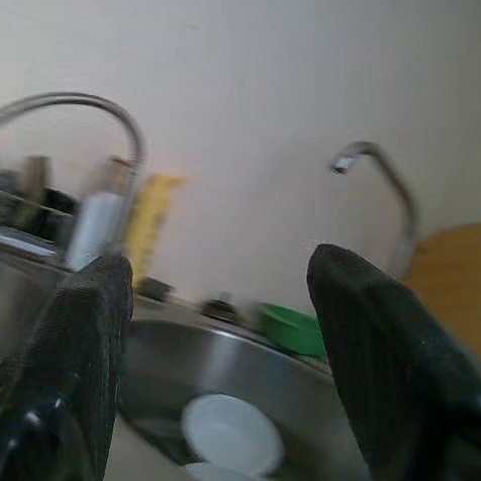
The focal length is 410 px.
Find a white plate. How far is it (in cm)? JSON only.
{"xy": [232, 434], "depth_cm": 59.0}
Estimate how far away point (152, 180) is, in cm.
66.4
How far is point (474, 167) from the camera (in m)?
0.808
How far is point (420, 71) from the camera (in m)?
0.830
